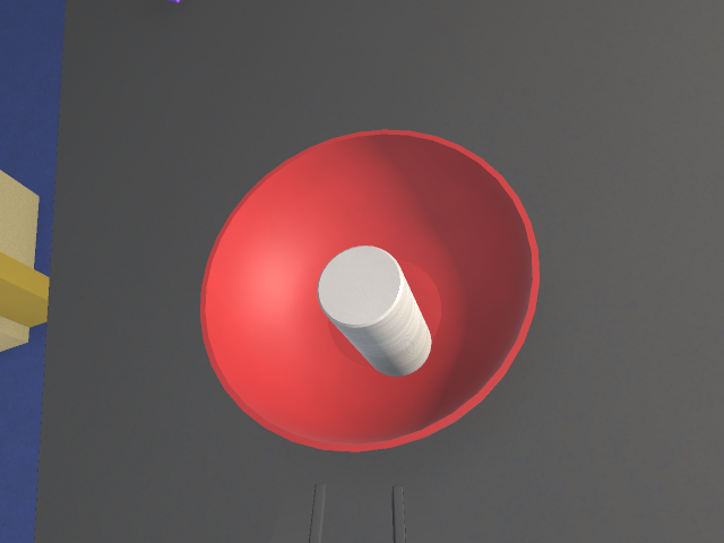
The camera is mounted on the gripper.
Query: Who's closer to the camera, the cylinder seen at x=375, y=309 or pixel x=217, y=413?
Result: cylinder seen at x=375, y=309
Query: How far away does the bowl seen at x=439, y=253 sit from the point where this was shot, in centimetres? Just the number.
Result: 31.5
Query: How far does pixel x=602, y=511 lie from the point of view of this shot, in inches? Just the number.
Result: 9.8
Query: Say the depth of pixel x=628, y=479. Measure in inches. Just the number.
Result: 9.9
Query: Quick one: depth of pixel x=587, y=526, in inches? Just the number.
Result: 9.7
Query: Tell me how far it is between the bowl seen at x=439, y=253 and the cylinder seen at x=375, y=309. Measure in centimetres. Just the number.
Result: 10.7
